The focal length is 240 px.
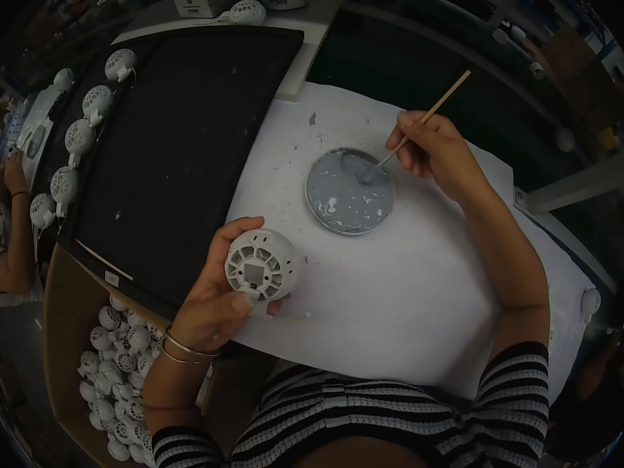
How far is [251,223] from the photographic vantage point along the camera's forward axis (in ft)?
0.647

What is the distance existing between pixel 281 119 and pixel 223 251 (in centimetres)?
18.7

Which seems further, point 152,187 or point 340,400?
point 152,187

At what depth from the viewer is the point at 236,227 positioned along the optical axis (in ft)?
0.643

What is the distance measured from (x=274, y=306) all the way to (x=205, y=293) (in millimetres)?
63

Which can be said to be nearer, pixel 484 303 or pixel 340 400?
pixel 340 400

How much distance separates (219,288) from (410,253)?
21.0 centimetres

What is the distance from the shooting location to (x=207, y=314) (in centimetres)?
16.3

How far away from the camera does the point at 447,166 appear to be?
0.587 ft

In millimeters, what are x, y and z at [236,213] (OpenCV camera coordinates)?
(-86, -24, 265)

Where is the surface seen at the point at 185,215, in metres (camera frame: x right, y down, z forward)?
(-0.137, -0.021, 0.234)

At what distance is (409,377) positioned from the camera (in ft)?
0.788

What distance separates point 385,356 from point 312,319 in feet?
0.326

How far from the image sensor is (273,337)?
0.251m

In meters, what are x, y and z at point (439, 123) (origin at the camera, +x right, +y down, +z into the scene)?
(0.118, -0.102, 0.183)

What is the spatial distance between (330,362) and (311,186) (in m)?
0.202

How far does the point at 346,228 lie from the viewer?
0.829 ft

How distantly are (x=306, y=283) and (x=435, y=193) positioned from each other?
0.642ft

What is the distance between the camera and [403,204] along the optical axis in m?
0.273

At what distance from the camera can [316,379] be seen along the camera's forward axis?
306 millimetres
